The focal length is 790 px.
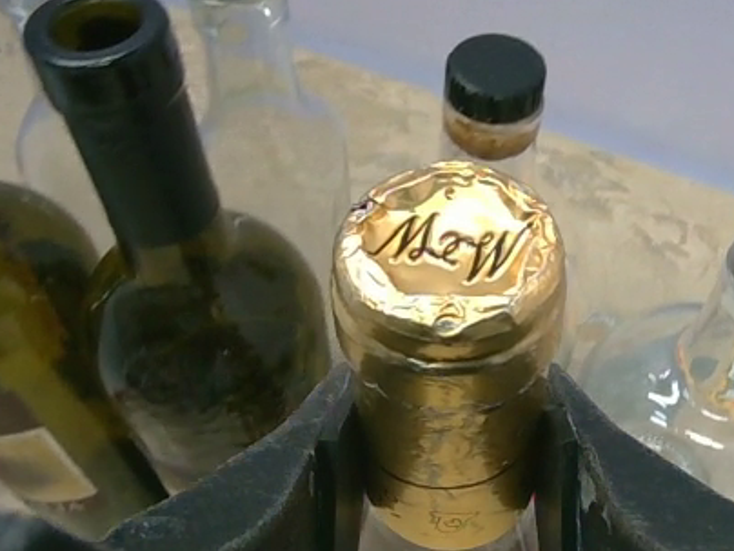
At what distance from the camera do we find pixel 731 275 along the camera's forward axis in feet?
0.708

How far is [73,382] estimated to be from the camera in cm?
27.7

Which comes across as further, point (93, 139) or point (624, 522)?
point (93, 139)

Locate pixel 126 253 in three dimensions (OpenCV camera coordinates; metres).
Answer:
(-0.063, -0.006, 0.219)

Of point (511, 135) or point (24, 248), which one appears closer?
point (511, 135)

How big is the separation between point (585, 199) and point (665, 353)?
27.0 cm

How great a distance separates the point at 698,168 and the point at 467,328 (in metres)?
0.488

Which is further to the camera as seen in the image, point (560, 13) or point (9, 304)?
point (560, 13)

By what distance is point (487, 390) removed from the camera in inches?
4.23

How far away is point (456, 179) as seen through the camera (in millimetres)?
108

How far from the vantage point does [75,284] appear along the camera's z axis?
0.270 metres

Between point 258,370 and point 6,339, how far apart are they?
0.261 feet

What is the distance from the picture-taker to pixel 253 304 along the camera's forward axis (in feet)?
0.763

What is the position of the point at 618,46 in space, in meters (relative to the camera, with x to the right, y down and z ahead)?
(0.161, -0.146, 0.492)

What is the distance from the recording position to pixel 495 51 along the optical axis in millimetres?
222

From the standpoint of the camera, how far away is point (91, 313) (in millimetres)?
247

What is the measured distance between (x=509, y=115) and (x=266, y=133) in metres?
0.085

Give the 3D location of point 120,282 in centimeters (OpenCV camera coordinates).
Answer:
(-6.8, 0.2, 23.1)

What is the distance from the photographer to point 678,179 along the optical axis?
0.534 meters

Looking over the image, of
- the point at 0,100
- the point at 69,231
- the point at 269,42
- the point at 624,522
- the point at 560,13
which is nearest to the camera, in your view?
the point at 624,522

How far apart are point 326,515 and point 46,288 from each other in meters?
0.193

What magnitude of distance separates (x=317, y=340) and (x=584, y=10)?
336 millimetres

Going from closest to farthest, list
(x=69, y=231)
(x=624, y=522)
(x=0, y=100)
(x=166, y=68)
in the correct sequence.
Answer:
(x=624, y=522), (x=166, y=68), (x=69, y=231), (x=0, y=100)
